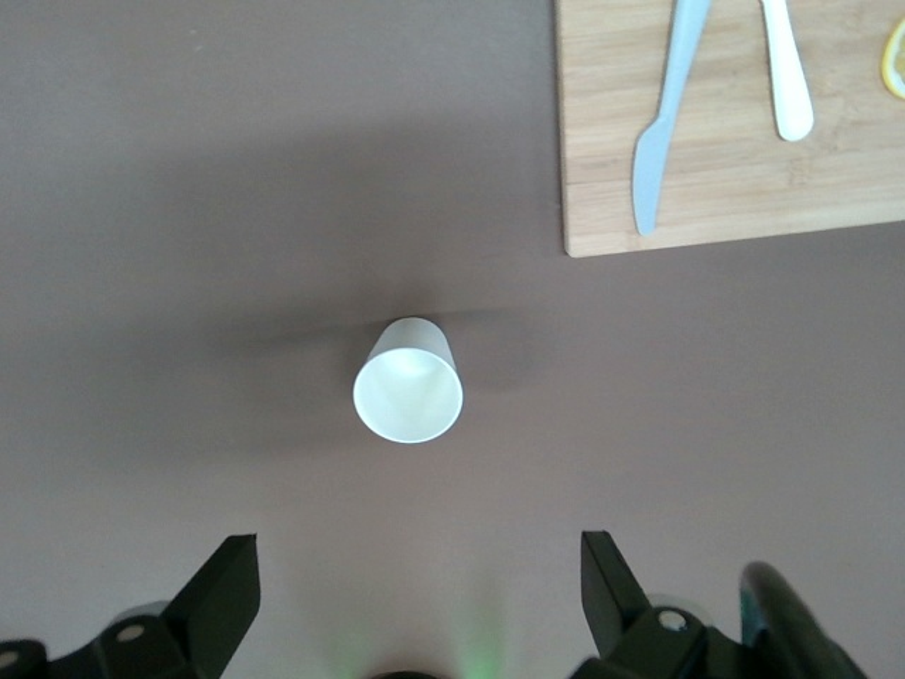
Which object has less sideways clearance from the picture's right border, the knife at (693, 27) or the white cup at (406, 392)?
A) the white cup B) the knife
B
To push the cutting board at (737, 183) off the nearer of the photo's left and right edges, which side of it do I poke, left or right?
A) left B) right
A
Suppose a light puff of air blows the knife at (693, 27) slightly toward the camera's right. Do the knife at (693, 27) and the white cup at (406, 392) end up closer together or further apart?
A) further apart B) closer together
A
